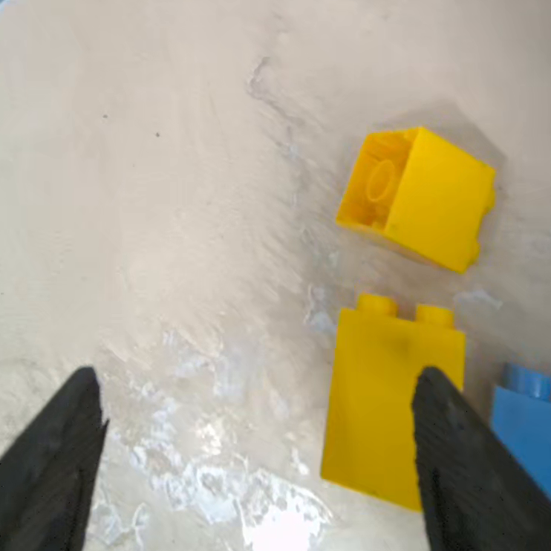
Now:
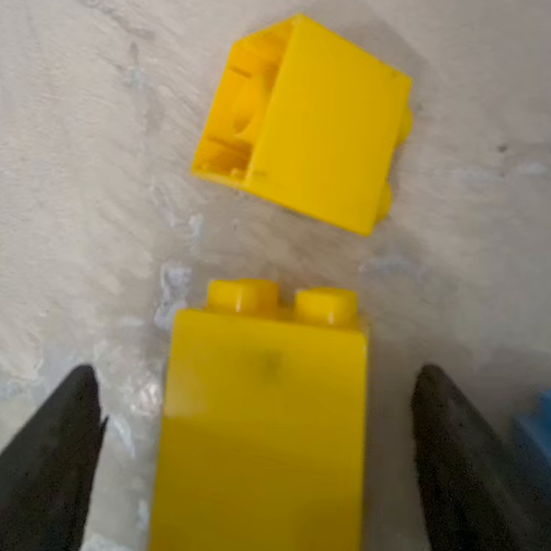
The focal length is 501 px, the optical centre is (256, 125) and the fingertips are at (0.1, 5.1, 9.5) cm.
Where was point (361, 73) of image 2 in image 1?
[462, 165]
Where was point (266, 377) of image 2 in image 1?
[400, 353]
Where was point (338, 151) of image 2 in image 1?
[444, 216]
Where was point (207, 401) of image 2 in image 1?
[361, 366]
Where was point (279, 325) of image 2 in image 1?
[409, 322]
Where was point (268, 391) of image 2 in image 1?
[401, 363]
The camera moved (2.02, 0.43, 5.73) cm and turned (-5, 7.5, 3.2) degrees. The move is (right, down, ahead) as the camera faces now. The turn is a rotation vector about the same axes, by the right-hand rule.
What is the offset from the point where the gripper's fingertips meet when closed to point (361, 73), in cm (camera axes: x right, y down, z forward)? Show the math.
Match in image 1: (462, 165)
Lens distortion: small, but non-square pixels can throw off triangulation
Depth ≈ 9.8 cm
Right of the camera = (x - centre x) × depth / focal length = (361 - 256) × 9.8 / 501 = 2.1 cm
Down from the camera = (y - centre y) × depth / focal length = (73 - 125) × 9.8 / 501 = -1.0 cm
Offset = (right, down, depth) - fingertips = (2.1, -1.0, 9.8) - (0.1, 5.1, 9.5) = (2.0, -6.1, 0.3) cm
Would closing now pinch that exact spot? no
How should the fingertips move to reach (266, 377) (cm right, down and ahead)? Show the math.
Match in image 1: (400, 353)
Lens distortion: small, but non-square pixels can throw off triangulation
Depth ≈ 7.9 cm
Right of the camera ≈ 0.2 cm
Down from the camera ≈ 3.7 cm
Offset = (right, down, depth) - fingertips = (0.2, 3.7, 7.9) - (0.1, 5.1, 9.5) = (0.1, -1.4, -1.6) cm
Would closing now pinch that exact spot? no
